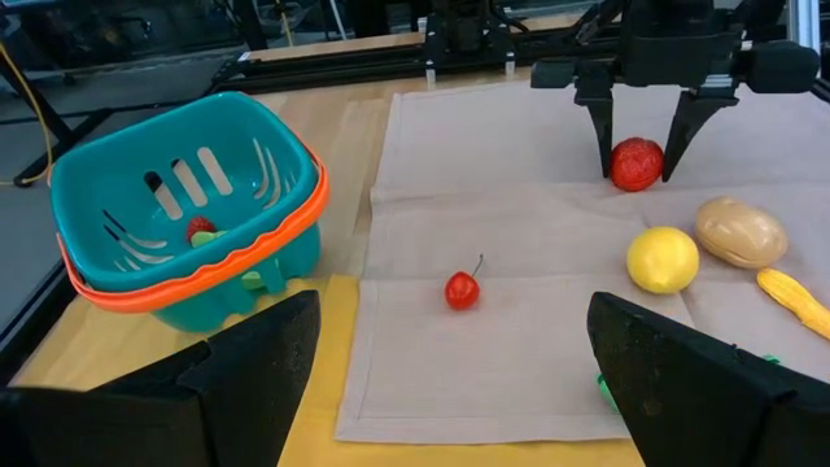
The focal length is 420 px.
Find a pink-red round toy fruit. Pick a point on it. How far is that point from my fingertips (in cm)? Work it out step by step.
Where the fingertips would meet: pixel (457, 311), depth ≈ 11.0 cm
Pink-red round toy fruit: pixel (638, 153), depth ≈ 34.5 cm
Forward = object depth − fingertip depth = 34.5 − 11.0 = 23.5 cm
Right of the fingertips ≈ 17.2 cm
Down from the fingertips ≈ -8.9 cm
Distance = √(forward² + right² + down²) = √(23.5² + 17.2² + (-8.9)²) = 30.5 cm
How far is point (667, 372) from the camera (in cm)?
7.6
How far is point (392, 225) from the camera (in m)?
0.37
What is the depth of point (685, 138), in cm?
32.8
